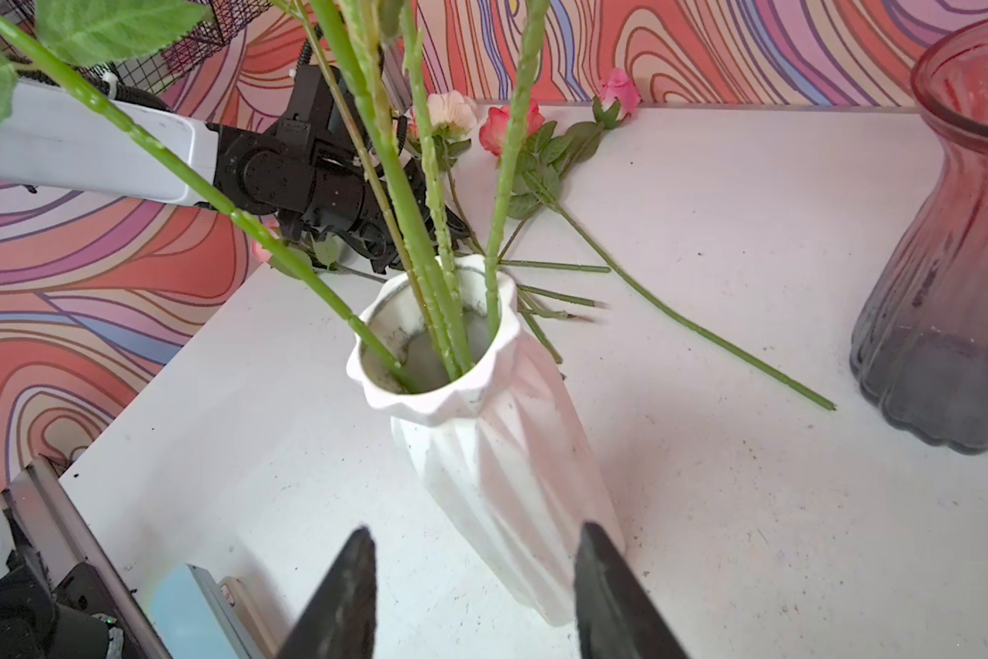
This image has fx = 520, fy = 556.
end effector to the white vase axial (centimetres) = 8.4
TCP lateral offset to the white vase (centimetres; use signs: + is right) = +1.2
